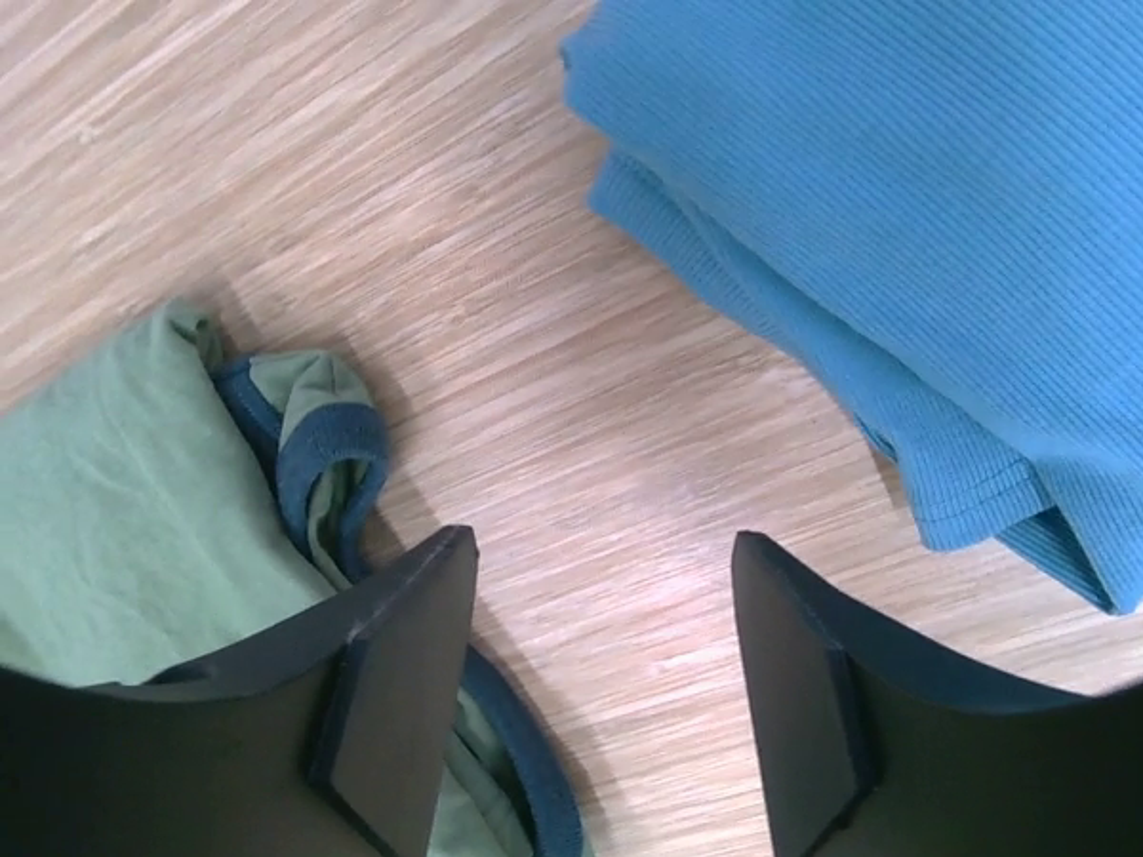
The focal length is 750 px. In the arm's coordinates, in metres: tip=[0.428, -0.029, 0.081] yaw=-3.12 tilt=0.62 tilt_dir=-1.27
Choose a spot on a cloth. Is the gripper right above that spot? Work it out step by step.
Cloth: at (955, 200)
Where the gripper would land: (646, 457)
Gap right in the picture ≈ 0.064 m
Gap up in the picture ≈ 0.067 m
Picture right, in the arm's axes = (cos(yaw), sin(yaw)) = (cos(-3.12), sin(-3.12)) = (-1.000, -0.022)
Picture up, in the arm's axes = (-sin(yaw), cos(yaw)) = (0.022, -1.000)
Move = gap right × picture right + gap up × picture up = 0.064 × (-1.000, -0.022) + 0.067 × (0.022, -1.000) = (-0.063, -0.068) m
New position = tip + move = (0.428, -0.029) + (-0.063, -0.068) = (0.365, -0.097) m
Distance to move = √((-0.063)² + (-0.068)²) = 0.093 m
Lined up (within 0.02 m)? 0.093 ≥ 0.02, so no
